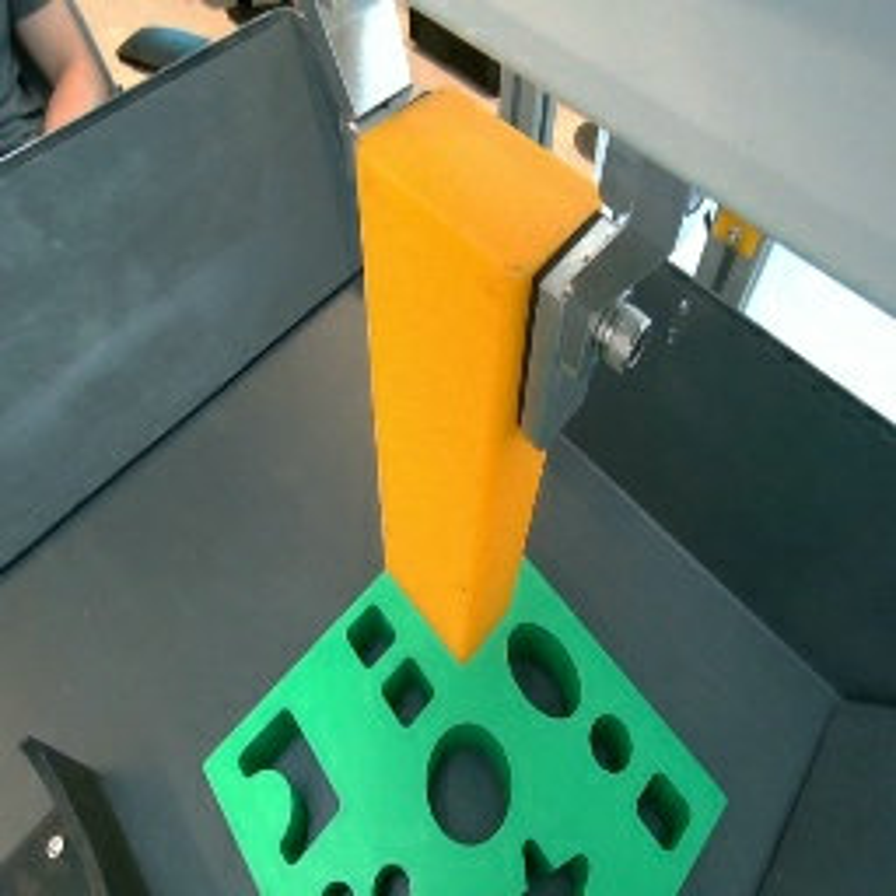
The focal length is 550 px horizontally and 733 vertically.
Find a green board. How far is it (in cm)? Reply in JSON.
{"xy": [383, 764], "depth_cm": 33.6}
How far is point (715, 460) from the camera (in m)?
0.405
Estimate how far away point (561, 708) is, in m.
0.394
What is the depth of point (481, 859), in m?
0.313
